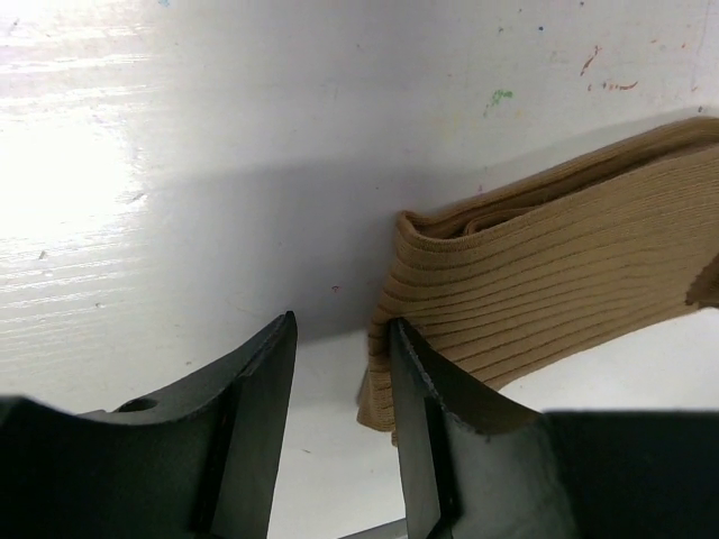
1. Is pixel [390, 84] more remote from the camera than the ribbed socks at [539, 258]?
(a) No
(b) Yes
a
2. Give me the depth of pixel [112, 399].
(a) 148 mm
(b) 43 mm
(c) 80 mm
a
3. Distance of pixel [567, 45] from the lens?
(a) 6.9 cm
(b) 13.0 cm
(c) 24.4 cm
b
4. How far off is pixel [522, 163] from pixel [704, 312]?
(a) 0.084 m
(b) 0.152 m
b
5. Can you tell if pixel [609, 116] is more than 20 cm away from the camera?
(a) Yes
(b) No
b
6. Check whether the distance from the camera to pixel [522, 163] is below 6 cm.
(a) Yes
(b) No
b
